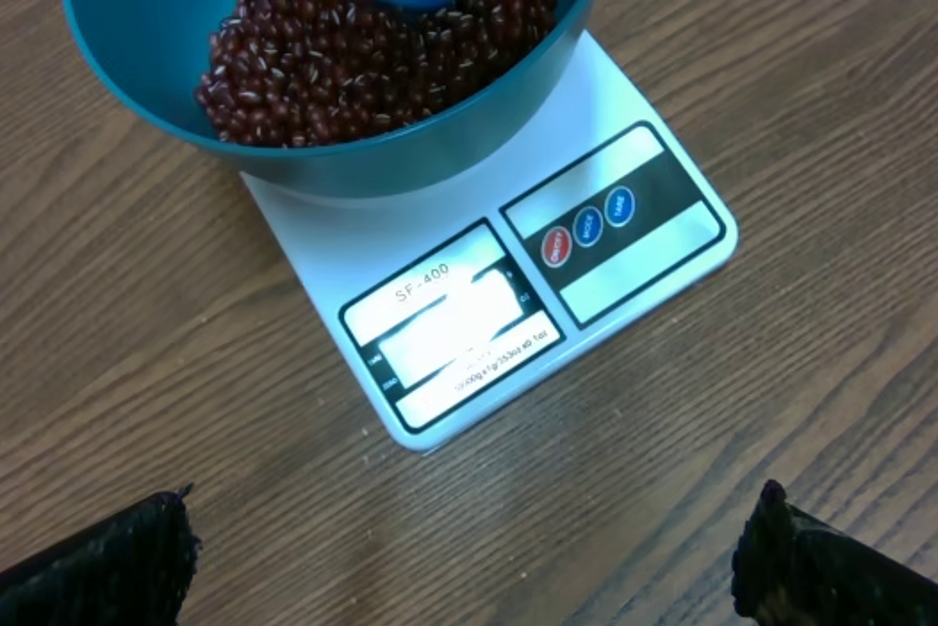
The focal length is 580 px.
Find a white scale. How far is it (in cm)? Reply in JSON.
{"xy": [477, 275], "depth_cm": 21.8}
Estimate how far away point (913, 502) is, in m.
0.20
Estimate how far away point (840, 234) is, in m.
0.22
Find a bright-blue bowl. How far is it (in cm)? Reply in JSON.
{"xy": [143, 36], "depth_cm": 19.0}
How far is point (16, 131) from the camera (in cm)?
28.3
